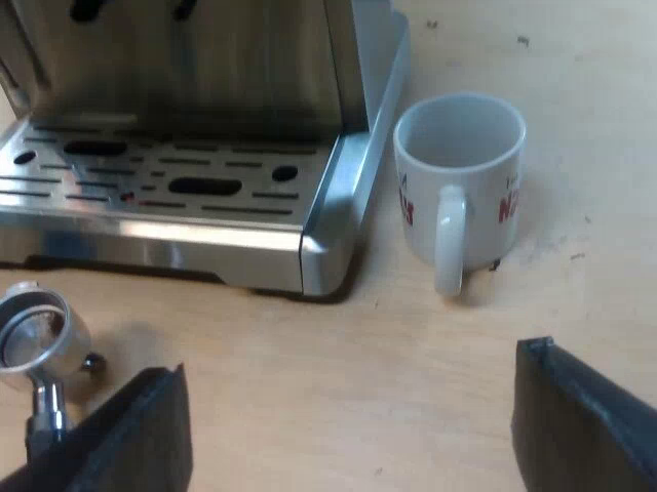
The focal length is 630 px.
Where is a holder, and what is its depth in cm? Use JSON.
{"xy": [35, 338], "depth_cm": 39.2}
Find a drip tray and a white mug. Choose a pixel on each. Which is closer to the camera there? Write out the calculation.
Drip tray: at (164, 185), depth ≈ 45.8 cm
White mug: at (460, 174), depth ≈ 36.9 cm
Compare the depths: 36.9 < 45.8
Closer to the camera: white mug
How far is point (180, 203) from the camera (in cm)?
44.2
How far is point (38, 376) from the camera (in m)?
0.371
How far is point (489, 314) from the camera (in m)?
0.411
